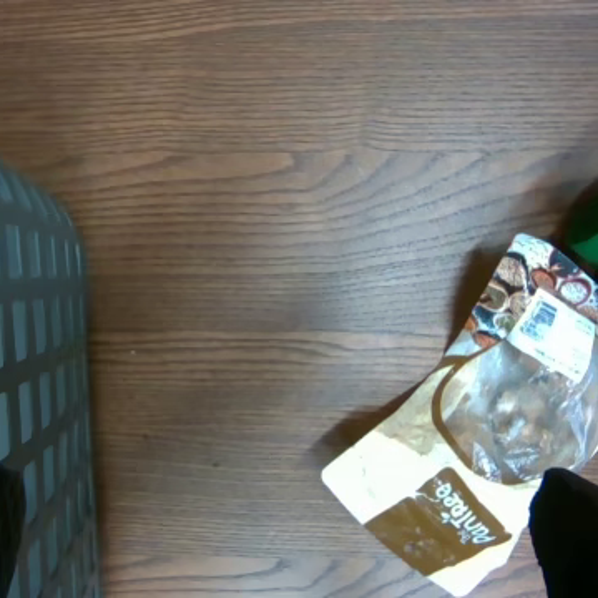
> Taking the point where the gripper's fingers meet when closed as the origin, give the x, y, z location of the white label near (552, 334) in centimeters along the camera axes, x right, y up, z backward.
(16.8, 1.4, -22.4)
